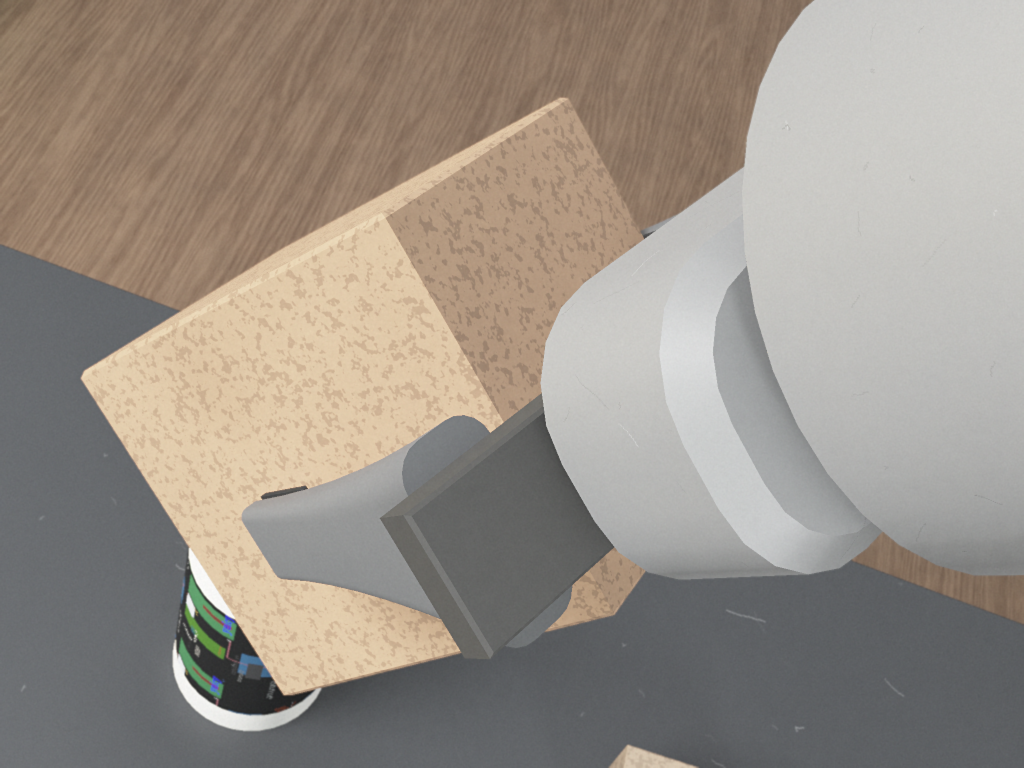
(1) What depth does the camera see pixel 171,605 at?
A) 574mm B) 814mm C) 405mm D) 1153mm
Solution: A)
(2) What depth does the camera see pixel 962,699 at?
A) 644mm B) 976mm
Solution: A)
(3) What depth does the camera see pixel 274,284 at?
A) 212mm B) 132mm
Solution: A)
